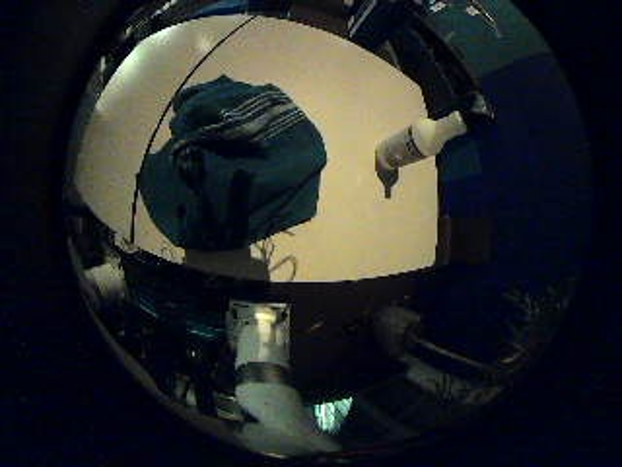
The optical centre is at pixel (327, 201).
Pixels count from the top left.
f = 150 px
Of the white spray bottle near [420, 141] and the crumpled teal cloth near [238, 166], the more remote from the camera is the white spray bottle.
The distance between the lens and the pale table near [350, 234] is 0.31 m.
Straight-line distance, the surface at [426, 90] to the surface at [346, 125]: 1.39 m.
